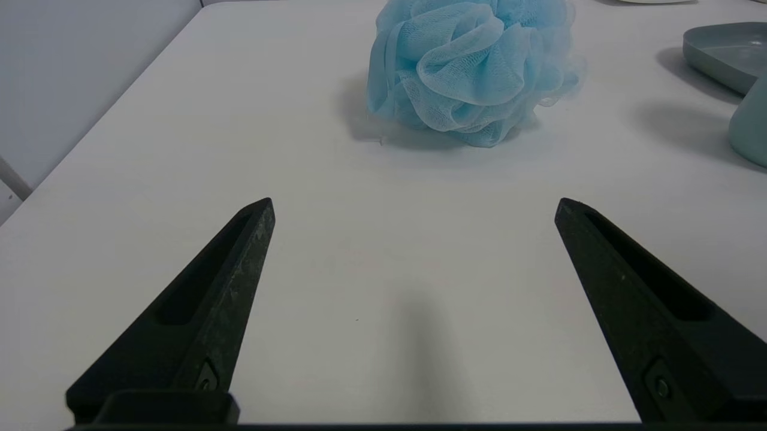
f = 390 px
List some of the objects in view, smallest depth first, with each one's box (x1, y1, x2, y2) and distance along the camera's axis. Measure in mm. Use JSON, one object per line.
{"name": "blue mesh bath sponge", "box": [367, 0, 582, 147], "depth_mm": 241}
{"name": "gray plate", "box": [683, 22, 767, 95], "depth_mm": 383}

